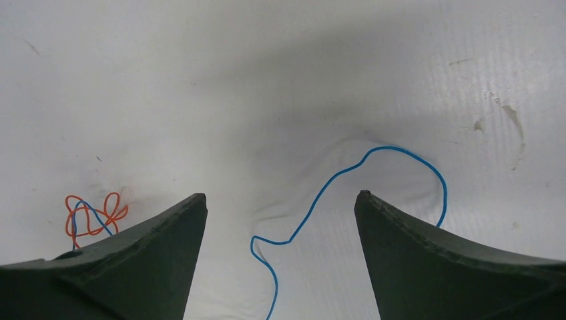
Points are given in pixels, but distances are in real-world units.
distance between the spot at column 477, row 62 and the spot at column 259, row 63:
12.6 centimetres
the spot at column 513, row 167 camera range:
15.5 centimetres
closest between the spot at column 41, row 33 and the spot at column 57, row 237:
the spot at column 41, row 33
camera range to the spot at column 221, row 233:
23.6 centimetres
